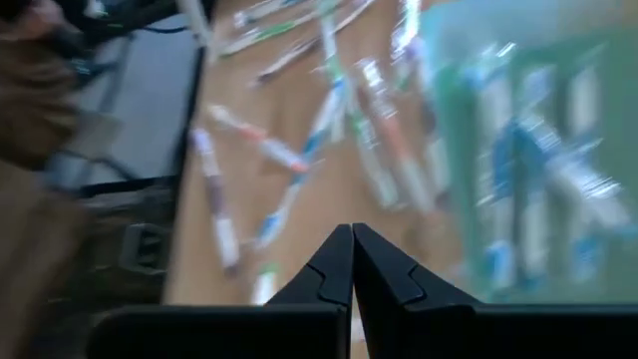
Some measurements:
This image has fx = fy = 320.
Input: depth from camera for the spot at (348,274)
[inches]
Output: 2.7 in
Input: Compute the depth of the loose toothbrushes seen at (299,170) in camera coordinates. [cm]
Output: 32.1 cm
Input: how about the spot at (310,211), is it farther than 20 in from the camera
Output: No
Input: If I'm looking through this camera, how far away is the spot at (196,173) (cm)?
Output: 37.7 cm
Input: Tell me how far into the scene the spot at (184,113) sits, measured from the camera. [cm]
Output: 43.3 cm
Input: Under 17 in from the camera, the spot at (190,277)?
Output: Yes
